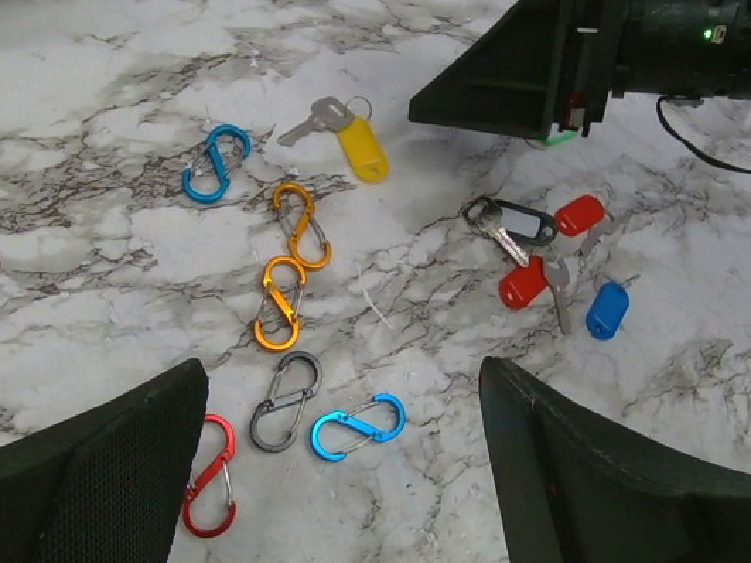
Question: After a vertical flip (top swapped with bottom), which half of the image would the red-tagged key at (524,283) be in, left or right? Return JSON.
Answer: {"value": "right"}

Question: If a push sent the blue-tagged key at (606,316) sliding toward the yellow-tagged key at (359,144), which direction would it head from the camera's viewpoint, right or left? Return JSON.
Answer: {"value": "left"}

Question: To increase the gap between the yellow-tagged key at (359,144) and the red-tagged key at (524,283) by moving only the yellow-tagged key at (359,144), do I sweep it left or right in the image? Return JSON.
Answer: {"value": "left"}

